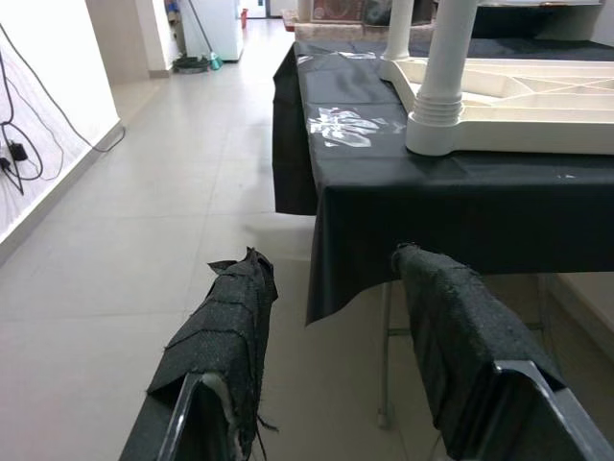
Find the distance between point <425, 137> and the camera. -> roughly 39.9 centimeters
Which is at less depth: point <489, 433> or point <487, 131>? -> point <489, 433>
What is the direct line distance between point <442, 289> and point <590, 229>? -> roughly 37.7 centimeters
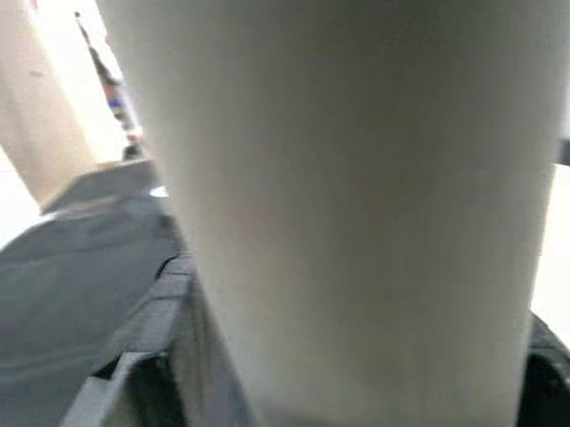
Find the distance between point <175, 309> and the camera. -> roughly 6.7 centimeters
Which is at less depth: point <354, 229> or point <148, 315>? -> point <354, 229>
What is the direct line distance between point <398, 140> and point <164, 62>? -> roughly 3.1 centimeters
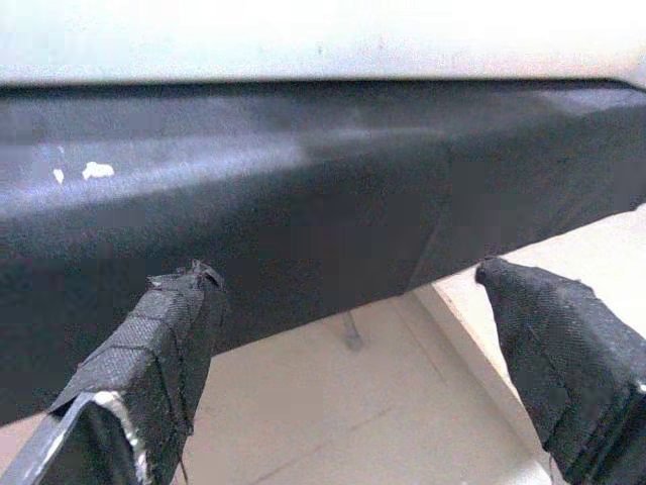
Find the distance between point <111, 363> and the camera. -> roughly 6.2 centimeters
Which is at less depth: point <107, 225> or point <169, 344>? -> point <169, 344>
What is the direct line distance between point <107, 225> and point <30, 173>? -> roughly 3.4 centimeters
